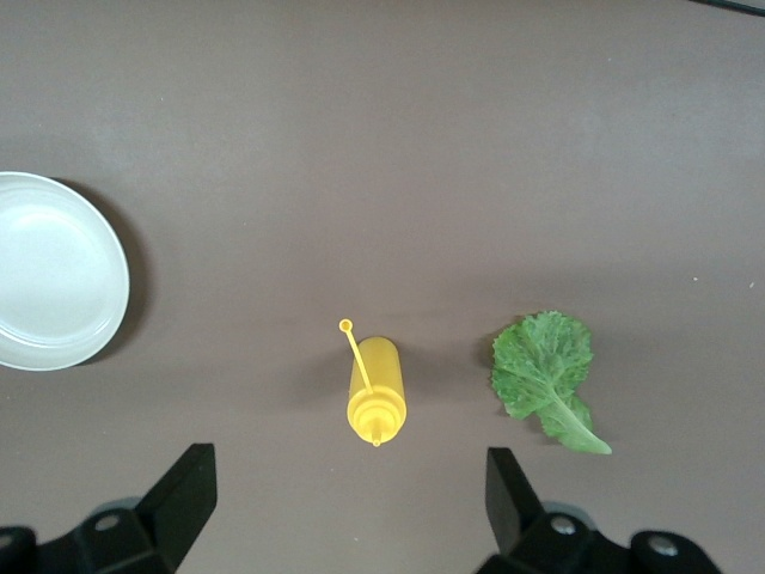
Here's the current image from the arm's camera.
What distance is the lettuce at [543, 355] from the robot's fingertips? I estimate 14.7 inches.
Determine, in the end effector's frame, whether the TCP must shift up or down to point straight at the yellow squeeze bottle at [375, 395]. In the gripper's own frame, the vertical direction toward the yellow squeeze bottle at [375, 395] is down.
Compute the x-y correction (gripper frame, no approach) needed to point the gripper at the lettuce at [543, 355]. In the gripper's frame, pointing the fingers straight at the lettuce at [543, 355] calls for a shift of 7.2 inches right and 1.9 inches down.
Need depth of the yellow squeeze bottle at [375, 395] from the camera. Somewhere near 14.4 inches.
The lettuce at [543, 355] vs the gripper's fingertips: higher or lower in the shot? In the shot, the lettuce at [543, 355] appears higher than the gripper's fingertips.
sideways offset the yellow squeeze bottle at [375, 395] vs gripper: 0.2 inches right to line up with the yellow squeeze bottle at [375, 395].
